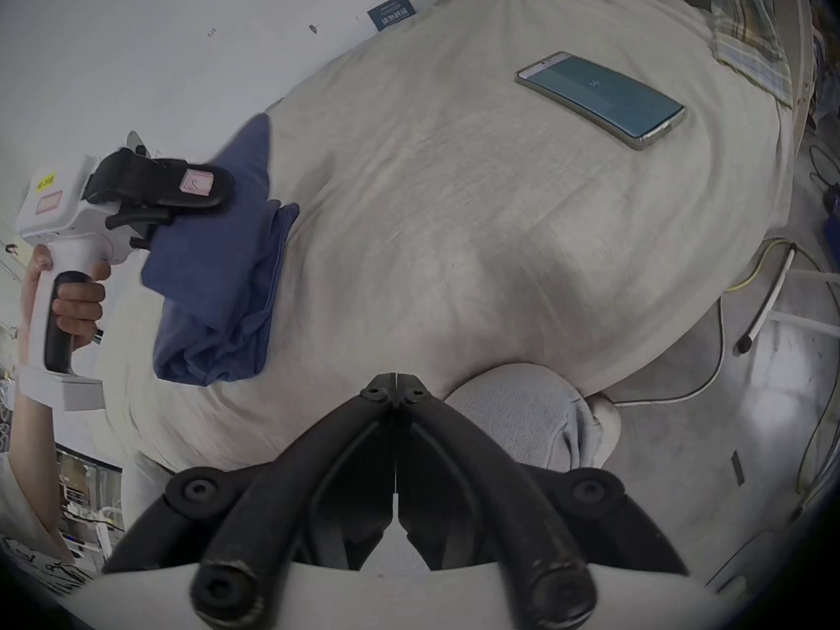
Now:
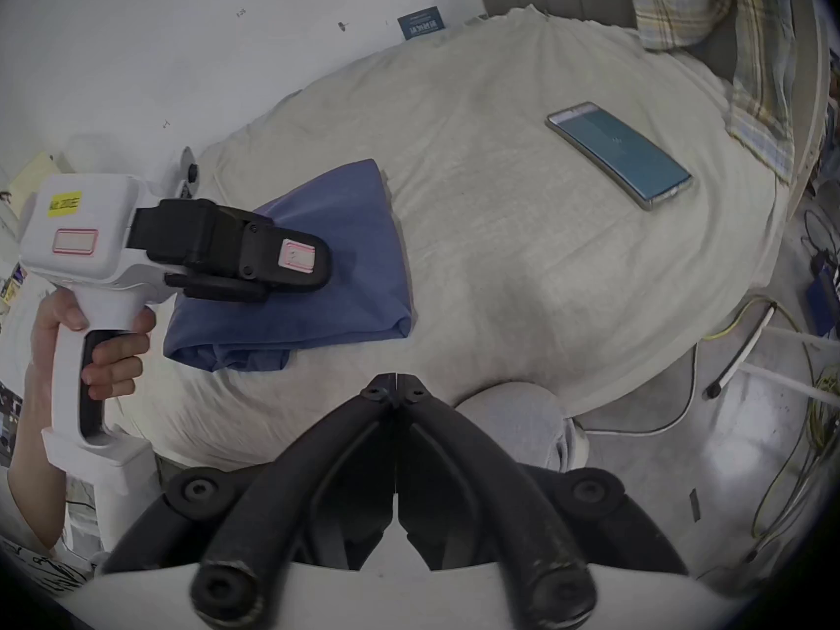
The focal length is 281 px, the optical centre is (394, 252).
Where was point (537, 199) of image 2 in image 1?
[510, 158]
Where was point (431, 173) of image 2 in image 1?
[398, 151]
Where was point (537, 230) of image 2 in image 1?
[512, 189]
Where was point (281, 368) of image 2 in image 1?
[263, 373]
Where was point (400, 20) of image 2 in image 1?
[371, 13]
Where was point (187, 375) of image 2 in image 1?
[186, 391]
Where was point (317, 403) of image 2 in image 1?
[300, 406]
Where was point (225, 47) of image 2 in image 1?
[202, 69]
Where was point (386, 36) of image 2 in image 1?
[358, 31]
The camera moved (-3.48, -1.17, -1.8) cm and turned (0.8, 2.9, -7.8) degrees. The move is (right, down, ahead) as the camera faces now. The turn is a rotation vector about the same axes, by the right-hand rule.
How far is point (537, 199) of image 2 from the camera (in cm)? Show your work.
Same point in image 1: (510, 158)
Lens distortion: too large to triangulate
Estimated depth ≈ 21.5 cm
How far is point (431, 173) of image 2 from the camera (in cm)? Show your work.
Same point in image 1: (398, 151)
Lens distortion: small
With the camera's turn undone = (398, 151) rotated by (-0.8, -2.9, 7.8) degrees = (397, 156)
Shift in x = 397 - 431 = -34 px
Pixels from centre = 397 - 394 = 3 px
Depth = (focal length · move right - pixels from centre · move ahead) / shift = (281 · (-3.48) - 3 · (-1.8)) / (-34) = (-977.88 - (-5.4)) / (-34) = -972.48 / (-34) = 28.6 cm
